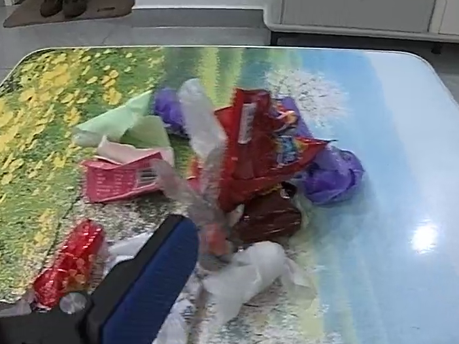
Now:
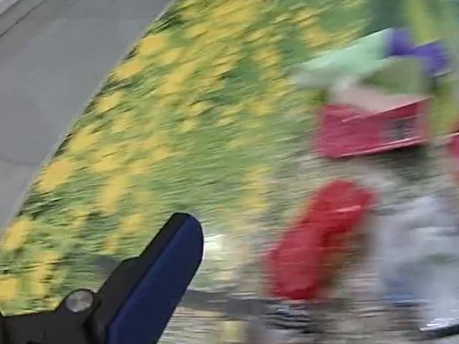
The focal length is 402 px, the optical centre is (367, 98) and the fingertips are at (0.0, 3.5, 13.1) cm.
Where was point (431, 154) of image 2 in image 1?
[173, 197]
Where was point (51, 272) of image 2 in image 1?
out of view
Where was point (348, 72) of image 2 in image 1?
[112, 130]
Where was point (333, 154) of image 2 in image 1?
[94, 200]
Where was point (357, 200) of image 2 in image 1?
[89, 235]
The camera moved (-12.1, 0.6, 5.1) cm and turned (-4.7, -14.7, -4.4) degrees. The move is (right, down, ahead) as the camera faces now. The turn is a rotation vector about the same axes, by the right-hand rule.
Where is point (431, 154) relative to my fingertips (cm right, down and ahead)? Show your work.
Match in image 1: (173, 197)
Lens distortion: too large to triangulate
Depth by eye ~ 26.7 cm
Right of the camera = (x - centre x) * depth / focal length = (431 - 367) * 26.7 / 402 = 4.3 cm
Down from the camera = (y - centre y) * depth / focal length = (154 - 98) * 26.7 / 402 = 3.7 cm
From the fingertips = (right, down, depth) - fingertips = (4.3, 3.7, 26.7) - (0.0, 3.5, 13.1) = (4.3, 0.2, 13.6) cm
Between the fingers? no
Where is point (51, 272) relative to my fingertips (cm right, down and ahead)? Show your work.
Match in image 1: out of view, so can't triangulate
Depth by eye ~ 16.0 cm
Right of the camera ~ -18.0 cm
Down from the camera ~ 9.9 cm
From the fingertips = (right, down, depth) - fingertips = (-18.0, 9.9, 16.0) - (0.0, 3.5, 13.1) = (-18.0, 6.4, 2.9) cm
Between the fingers? no
